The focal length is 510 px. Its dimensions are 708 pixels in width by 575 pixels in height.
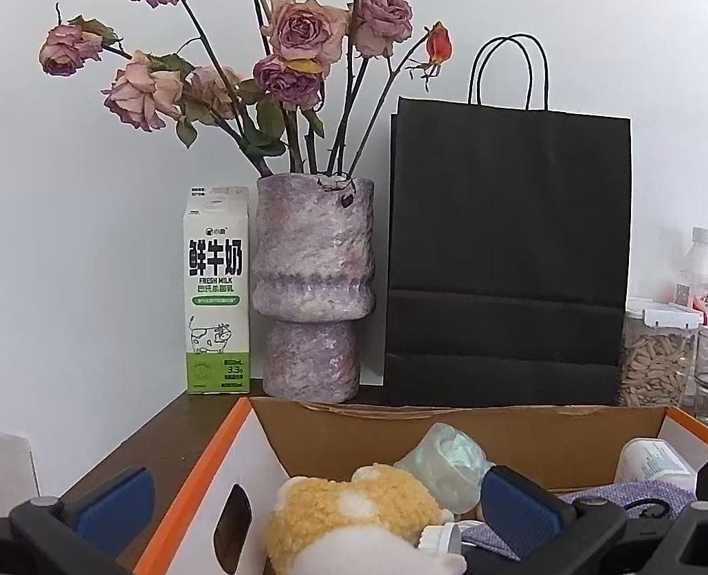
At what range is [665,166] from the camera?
0.575 m

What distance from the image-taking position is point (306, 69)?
407 millimetres

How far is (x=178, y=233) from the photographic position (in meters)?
0.642

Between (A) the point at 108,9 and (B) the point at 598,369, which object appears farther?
(A) the point at 108,9

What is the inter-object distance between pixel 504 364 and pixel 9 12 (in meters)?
0.903

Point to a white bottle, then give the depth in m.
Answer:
[653, 464], 0.256 m

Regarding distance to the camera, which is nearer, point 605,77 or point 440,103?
point 440,103

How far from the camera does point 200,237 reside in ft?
1.762

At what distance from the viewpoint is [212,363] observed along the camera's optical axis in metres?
0.553

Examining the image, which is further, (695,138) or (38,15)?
(38,15)

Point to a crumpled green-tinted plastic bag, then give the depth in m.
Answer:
(442, 457), 0.294 m

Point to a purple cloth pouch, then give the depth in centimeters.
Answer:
[633,494], 23.1 centimeters

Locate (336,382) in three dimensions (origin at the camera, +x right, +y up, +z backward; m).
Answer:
(-0.018, -0.101, -0.542)

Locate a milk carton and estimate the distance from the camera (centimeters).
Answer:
(216, 288), 54.5 centimeters

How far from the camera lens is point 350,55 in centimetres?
44.5

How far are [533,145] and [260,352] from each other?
0.380 metres

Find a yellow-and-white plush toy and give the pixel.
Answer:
(357, 530)

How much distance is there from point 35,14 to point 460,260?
741mm

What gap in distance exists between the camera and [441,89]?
0.589 metres

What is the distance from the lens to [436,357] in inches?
20.29

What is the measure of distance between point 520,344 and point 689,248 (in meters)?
0.312

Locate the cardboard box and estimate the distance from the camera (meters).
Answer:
[463,421], 0.341 meters

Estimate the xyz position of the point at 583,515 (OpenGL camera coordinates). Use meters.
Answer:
(0.047, -0.044, -0.089)
